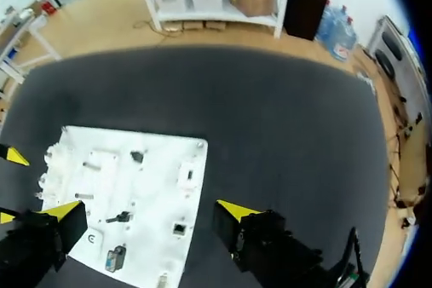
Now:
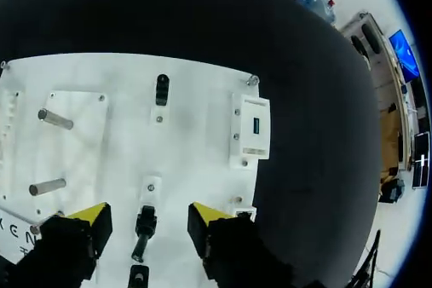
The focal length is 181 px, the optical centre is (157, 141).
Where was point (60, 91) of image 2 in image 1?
[95, 151]
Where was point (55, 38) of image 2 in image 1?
[93, 116]
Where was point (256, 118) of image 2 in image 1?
[190, 171]
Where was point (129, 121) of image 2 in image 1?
[128, 170]
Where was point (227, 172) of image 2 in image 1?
[178, 201]
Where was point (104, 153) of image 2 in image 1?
[114, 185]
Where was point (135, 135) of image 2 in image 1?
[130, 177]
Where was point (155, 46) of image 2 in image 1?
[146, 126]
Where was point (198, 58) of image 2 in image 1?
[170, 132]
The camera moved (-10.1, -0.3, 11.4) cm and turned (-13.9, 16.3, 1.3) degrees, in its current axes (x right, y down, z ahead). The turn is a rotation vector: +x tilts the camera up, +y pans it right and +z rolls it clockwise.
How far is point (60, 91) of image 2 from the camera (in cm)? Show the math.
In image 1: (95, 151)
Lens distortion: too large to triangulate
Depth by eye: about 14.4 cm
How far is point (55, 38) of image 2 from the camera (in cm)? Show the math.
In image 1: (93, 116)
Lens distortion: too large to triangulate
Depth by eye: about 16.1 cm
